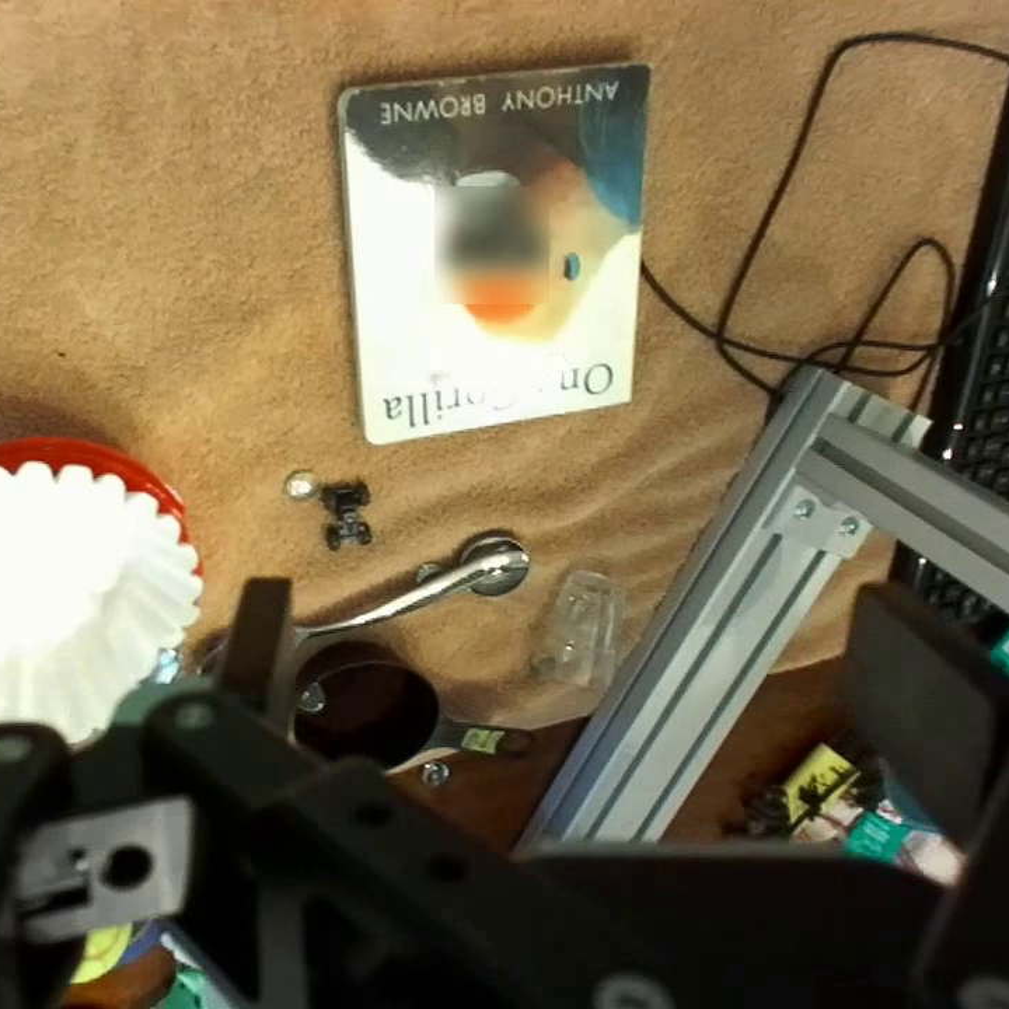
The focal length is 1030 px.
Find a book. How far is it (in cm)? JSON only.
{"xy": [491, 159], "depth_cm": 51.1}
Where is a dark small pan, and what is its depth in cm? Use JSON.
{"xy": [379, 719], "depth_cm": 65.4}
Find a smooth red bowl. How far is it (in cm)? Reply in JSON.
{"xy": [60, 453], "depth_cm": 48.9}
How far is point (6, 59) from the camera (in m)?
0.441
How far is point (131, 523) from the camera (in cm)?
48.5
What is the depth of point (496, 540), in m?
0.621
